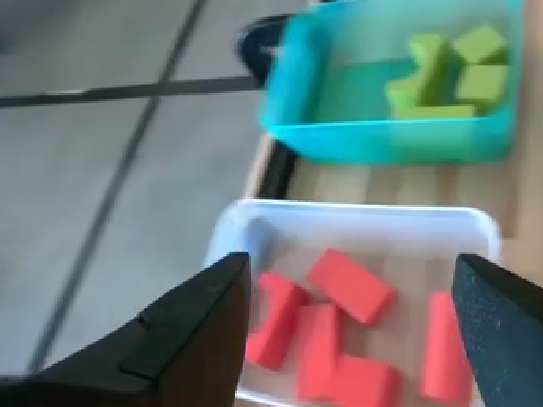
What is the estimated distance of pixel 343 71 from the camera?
45.9 cm

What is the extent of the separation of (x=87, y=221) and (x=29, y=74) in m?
1.264

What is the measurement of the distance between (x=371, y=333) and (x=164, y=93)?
192.0 centimetres

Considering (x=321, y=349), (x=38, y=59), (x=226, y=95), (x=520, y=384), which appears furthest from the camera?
(x=38, y=59)

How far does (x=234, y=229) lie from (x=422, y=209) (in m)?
0.140

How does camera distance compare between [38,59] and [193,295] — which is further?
[38,59]

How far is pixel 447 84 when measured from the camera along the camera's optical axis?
15.33 inches

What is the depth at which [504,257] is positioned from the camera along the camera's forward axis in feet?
1.047

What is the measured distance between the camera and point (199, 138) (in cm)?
187.2

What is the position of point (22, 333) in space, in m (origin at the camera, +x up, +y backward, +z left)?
(-0.448, -1.842, 0.852)

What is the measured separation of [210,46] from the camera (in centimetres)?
211.8

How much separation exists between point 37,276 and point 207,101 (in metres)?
0.897

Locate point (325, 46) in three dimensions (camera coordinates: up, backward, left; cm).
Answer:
(14.2, -45.6, -5.0)

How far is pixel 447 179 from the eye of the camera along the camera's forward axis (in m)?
0.364

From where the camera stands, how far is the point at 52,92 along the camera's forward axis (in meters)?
2.581

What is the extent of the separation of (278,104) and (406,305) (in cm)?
18.5

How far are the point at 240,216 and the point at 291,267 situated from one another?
5.8 cm

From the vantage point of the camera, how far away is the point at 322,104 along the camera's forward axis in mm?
453

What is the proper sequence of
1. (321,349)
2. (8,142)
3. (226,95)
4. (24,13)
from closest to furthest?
(321,349)
(226,95)
(8,142)
(24,13)

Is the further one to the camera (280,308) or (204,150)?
(204,150)

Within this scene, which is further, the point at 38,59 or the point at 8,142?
the point at 38,59

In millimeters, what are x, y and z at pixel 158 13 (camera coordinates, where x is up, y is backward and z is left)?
(909, -2466, 534)

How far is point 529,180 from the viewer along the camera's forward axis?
33.3 centimetres
